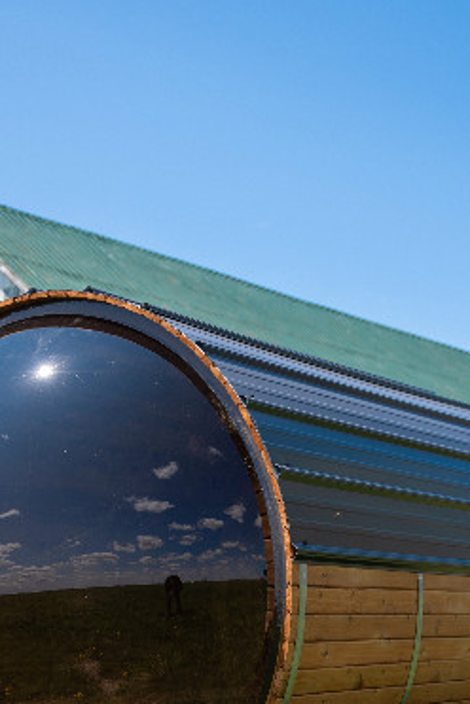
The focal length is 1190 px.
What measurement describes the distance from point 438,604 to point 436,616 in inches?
2.0

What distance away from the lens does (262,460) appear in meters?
4.19

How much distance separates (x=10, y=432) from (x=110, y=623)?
893mm

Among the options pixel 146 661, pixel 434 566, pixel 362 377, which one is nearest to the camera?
pixel 146 661

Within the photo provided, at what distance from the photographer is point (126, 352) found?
15.0 feet

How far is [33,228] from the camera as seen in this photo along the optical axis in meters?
21.1

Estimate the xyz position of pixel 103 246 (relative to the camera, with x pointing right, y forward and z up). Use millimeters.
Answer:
(-2421, 22273, 1904)

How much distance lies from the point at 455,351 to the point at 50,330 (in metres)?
27.0

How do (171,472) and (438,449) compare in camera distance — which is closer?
(171,472)

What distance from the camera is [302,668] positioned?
4.03m

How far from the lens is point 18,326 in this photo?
4.95 meters

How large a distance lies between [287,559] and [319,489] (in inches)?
17.0

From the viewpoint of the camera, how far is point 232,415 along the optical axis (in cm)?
429

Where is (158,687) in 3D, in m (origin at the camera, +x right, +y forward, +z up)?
(-0.27, 4.08, -1.18)

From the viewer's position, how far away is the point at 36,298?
487cm

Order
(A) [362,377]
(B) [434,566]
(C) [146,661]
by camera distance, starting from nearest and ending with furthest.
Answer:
(C) [146,661] → (B) [434,566] → (A) [362,377]

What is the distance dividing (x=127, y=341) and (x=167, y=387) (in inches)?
10.9

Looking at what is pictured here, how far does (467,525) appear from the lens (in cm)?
544

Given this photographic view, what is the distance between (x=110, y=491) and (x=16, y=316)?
3.45 ft

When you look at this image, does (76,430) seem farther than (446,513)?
No

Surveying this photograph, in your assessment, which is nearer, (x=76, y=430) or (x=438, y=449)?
(x=76, y=430)

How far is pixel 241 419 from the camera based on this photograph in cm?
425

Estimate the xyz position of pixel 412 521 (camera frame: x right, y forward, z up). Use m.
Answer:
(0.75, 5.02, -0.71)
